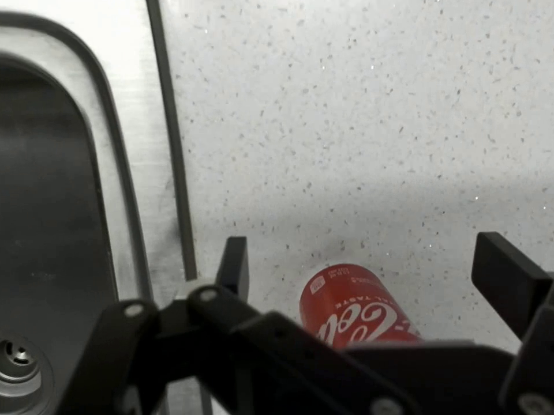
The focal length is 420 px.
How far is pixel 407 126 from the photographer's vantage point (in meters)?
0.251

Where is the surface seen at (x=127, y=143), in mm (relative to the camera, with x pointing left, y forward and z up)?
(85, 242, 37)

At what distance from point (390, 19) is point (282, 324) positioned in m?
0.205

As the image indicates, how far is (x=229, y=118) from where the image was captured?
0.800ft

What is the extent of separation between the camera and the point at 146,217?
0.828 feet

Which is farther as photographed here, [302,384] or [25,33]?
[25,33]

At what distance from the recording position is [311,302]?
0.246 metres

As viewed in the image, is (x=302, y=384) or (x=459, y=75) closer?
(x=302, y=384)

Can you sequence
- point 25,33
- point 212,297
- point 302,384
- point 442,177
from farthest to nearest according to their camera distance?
point 442,177, point 25,33, point 212,297, point 302,384

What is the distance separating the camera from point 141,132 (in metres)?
0.241

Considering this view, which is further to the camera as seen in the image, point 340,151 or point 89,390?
point 340,151

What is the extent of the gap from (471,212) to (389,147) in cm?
7.0

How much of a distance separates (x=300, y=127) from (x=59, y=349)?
336 mm

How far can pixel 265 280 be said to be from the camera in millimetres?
270

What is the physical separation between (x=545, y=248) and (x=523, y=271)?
18.3 centimetres

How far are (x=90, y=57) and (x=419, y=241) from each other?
223 millimetres

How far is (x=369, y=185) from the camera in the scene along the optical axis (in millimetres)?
259

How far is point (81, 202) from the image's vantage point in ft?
1.232

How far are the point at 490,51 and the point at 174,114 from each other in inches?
7.38

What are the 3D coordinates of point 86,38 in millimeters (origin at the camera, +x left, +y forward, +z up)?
(102, 226, 91)

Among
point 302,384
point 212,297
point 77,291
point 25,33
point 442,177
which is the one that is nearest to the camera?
point 302,384

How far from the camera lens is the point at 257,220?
0.260 meters

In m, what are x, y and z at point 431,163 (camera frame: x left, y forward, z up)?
(-0.095, 0.258, 0.027)
